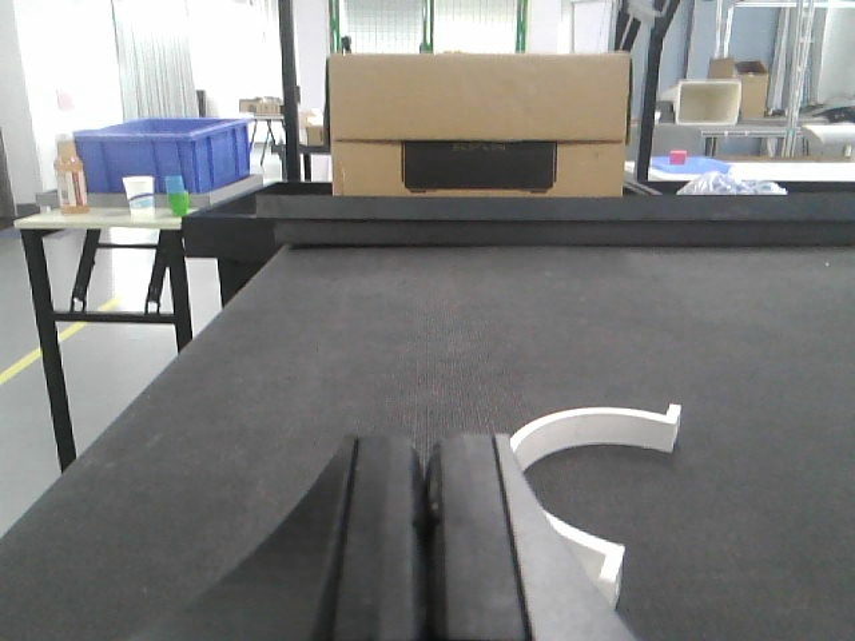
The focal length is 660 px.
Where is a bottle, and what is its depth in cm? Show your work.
Location: (68, 174)
Edge pixels: (64, 135), (74, 209)
Apparent size = √((74 - 64)² + (209 - 135)²) = 75 px
Real size ≈ 16.5 cm
Distance from the camera = focal length · real size / apparent size = 660 · 16.5 / 75 = 145.2 cm
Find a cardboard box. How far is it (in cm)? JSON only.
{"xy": [478, 122], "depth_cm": 101.0}
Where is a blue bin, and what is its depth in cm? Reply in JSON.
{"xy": [162, 151], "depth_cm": 158.0}
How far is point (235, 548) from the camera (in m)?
0.361
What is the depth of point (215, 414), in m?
0.513
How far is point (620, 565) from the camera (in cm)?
31.1
